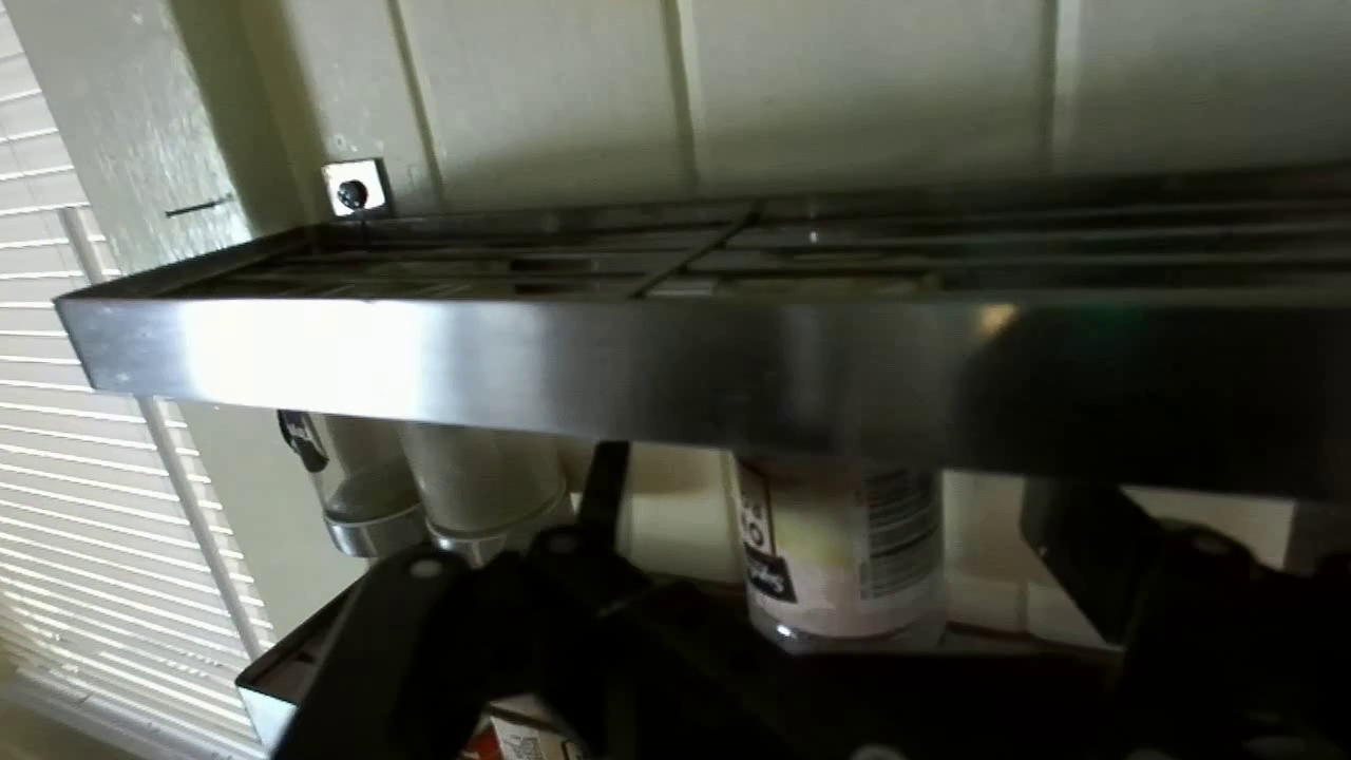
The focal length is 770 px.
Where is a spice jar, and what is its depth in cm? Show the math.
Location: (838, 550)
Endpoints: (742, 554), (943, 547)
Size in pixels = sqrt((943 - 742)^2 + (554 - 547)^2) = 201 px
Physical size ≈ 4.1 cm
Depth = focal length * physical size / size in pixels = 770 * 4.1 / 201 = 15.7 cm
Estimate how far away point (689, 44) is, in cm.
18.2
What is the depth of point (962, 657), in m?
0.094
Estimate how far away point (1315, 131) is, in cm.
14.5
